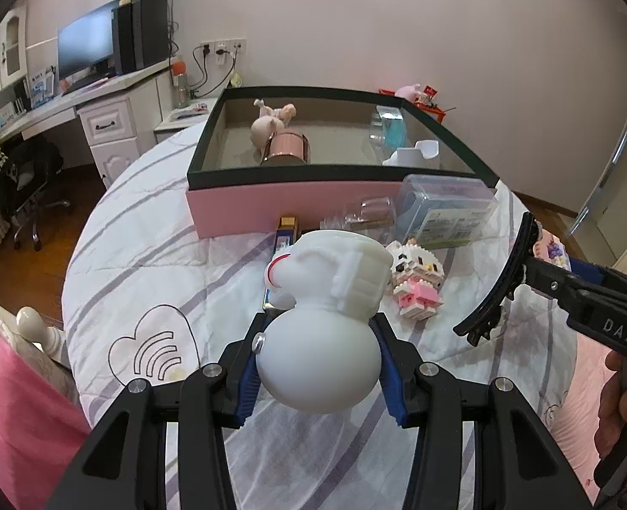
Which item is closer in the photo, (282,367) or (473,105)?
(282,367)

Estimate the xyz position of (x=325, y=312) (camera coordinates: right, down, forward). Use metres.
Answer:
(0.004, 0.019, 0.086)

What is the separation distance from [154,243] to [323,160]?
194 mm

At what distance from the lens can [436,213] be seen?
0.177m

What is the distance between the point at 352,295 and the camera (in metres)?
0.085

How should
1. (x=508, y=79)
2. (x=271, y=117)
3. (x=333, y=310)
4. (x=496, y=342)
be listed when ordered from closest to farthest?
(x=333, y=310), (x=496, y=342), (x=271, y=117), (x=508, y=79)

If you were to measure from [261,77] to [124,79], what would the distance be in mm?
724

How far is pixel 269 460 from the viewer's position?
0.100 m

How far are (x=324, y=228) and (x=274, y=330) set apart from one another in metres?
0.123

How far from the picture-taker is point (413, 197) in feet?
0.577

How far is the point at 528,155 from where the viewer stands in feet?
4.694

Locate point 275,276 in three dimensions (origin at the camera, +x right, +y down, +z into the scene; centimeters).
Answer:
(-1.5, 0.8, 10.0)

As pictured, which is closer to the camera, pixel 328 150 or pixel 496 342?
pixel 496 342

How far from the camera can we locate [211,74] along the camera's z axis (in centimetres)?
107.9

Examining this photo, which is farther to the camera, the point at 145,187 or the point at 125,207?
the point at 145,187

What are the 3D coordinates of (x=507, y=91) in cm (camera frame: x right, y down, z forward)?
(125.4, -105.2, 109.8)

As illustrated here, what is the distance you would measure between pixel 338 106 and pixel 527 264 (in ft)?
1.093

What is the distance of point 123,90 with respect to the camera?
663mm

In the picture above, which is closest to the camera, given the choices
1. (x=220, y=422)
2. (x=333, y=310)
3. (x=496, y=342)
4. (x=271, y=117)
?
(x=220, y=422)

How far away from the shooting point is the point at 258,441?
0.350ft

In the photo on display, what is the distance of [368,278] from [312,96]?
13.38 inches

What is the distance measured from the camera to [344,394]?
76 mm

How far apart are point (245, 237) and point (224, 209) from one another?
0.029 meters
